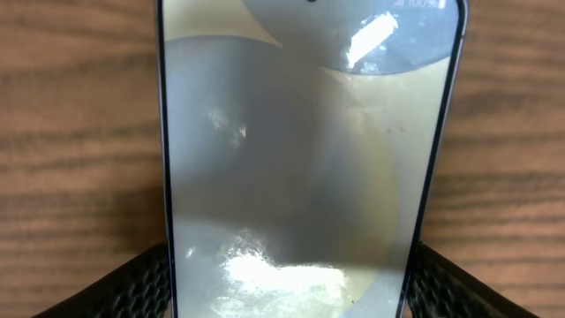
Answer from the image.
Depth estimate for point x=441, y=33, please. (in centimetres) 7.7 centimetres.
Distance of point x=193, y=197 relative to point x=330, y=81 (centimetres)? About 5.3 centimetres.
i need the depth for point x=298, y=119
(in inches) I'd estimate 3.3 inches.
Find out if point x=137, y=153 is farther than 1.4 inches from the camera Yes.
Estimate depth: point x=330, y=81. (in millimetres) Close to 81 millimetres.
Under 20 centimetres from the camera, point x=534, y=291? Yes.
